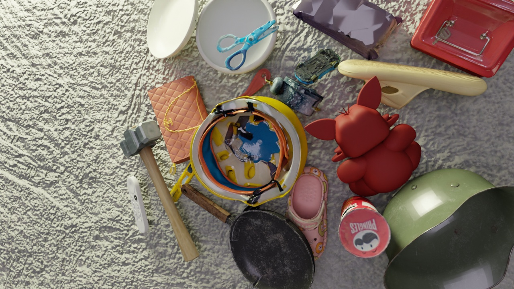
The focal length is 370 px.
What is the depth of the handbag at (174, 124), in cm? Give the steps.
Edges: (162, 85), (188, 160)
True size ≈ 17.5 cm
Size in the image = √((188 − 162)² + (160 − 85)²) = 79 px
Distance = focal length × true size / size in the image = 370 × 17.5 / 79 = 82.0 cm
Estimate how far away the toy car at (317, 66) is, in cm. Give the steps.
Edges: (297, 79), (337, 54)
True size ≈ 9.5 cm
Size in the image = √((337 − 297)² + (79 − 54)²) = 47 px
Distance = focal length × true size / size in the image = 370 × 9.5 / 47 = 74.8 cm
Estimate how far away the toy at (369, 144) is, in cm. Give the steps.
Edges: (349, 106), (404, 183)
True size ≈ 17.5 cm
Size in the image = √((404 − 349)² + (183 − 106)²) = 95 px
Distance = focal length × true size / size in the image = 370 × 17.5 / 95 = 68.2 cm
